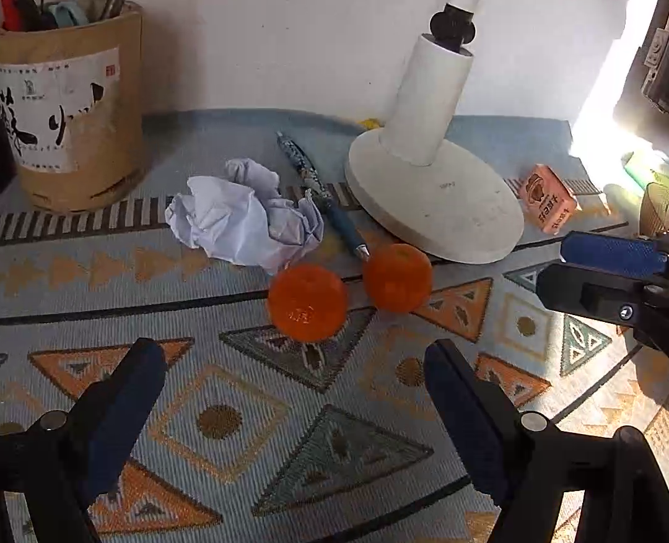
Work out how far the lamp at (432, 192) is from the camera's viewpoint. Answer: Around 28.0 centimeters.
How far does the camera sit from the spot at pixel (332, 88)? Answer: Around 30.9 centimeters.
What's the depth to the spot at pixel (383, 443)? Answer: Around 16.6 centimeters.
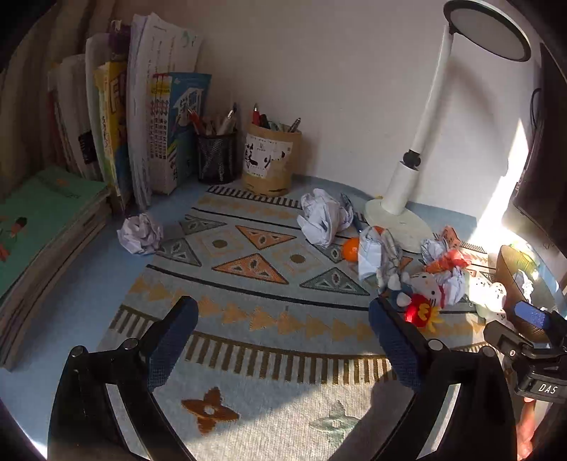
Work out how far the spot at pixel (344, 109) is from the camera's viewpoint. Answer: Around 35.7 centimeters.
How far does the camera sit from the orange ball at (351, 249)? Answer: Around 26.3 centimeters.
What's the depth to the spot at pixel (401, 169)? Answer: Around 34.4 centimeters.
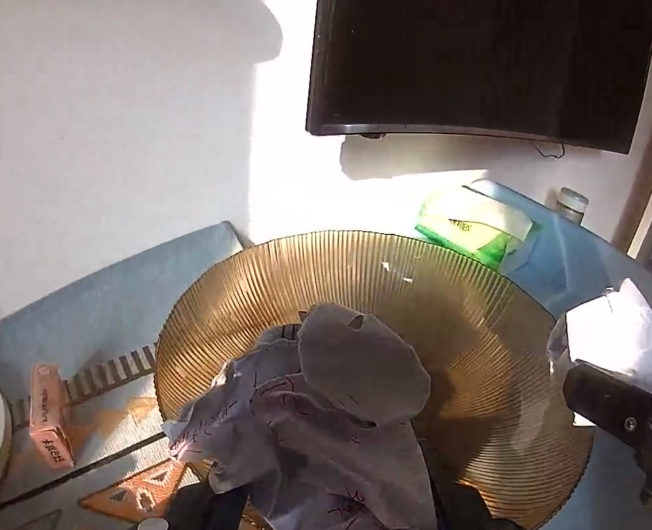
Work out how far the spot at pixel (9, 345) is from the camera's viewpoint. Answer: Around 27.7 centimeters.
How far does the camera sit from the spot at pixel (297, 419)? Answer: Around 9.0 centimeters.
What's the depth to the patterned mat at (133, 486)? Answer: Around 20.7 centimeters.
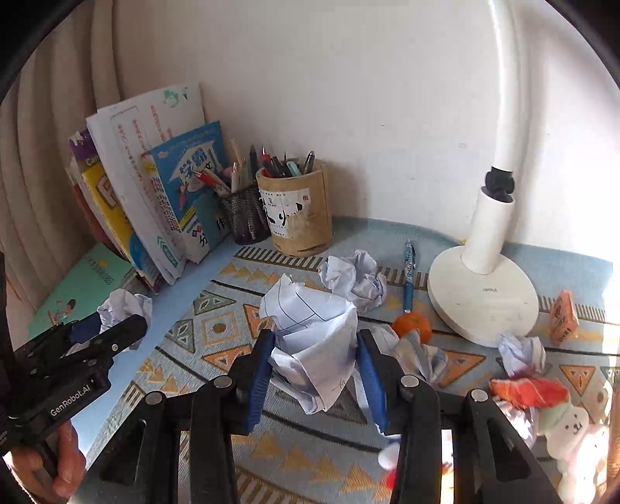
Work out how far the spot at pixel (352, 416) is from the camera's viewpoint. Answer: Around 17.7 centimeters.
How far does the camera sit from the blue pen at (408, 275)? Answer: Around 27.4 centimeters.
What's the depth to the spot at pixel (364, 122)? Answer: Around 26.4 centimeters.
